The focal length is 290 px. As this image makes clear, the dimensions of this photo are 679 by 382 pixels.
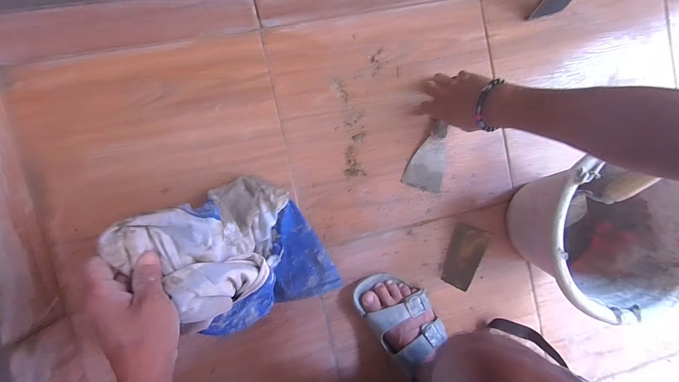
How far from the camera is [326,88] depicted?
0.491 m

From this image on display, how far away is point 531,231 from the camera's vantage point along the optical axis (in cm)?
44.9

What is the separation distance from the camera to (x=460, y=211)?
53.1cm

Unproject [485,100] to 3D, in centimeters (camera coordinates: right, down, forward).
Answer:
(19.0, -11.8, 38.0)

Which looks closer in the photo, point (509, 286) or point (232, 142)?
point (232, 142)

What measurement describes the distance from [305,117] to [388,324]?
371 mm

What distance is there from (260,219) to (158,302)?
20.4 centimetres

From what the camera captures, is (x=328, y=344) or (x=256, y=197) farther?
(x=328, y=344)

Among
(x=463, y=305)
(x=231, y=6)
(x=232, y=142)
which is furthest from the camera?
(x=463, y=305)

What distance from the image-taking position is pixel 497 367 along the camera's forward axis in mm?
169

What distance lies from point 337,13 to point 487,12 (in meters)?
0.274

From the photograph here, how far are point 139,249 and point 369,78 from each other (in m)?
0.411

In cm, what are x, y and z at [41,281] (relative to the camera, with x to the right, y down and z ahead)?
(-42.1, 12.8, 41.1)

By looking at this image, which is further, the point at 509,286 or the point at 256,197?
the point at 509,286

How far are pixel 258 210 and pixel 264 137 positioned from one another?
0.402ft

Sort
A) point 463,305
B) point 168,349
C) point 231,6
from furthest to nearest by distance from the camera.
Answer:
point 463,305
point 231,6
point 168,349

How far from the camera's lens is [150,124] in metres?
0.447

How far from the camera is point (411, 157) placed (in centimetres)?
51.3

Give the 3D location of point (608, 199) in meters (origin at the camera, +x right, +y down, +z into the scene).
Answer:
(0.399, 0.013, 0.430)

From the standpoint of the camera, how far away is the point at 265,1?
413mm

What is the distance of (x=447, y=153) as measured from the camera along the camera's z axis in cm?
52.3

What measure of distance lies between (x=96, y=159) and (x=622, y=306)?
2.598 feet

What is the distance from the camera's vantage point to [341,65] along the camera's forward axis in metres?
0.491
